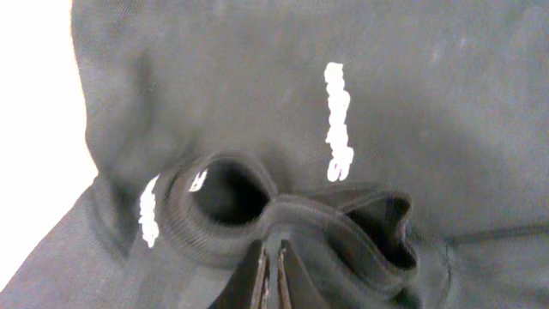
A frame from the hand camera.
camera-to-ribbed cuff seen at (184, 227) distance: 0.14 meters.
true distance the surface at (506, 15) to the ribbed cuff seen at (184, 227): 0.24 meters.
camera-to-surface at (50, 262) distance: 0.13 meters.
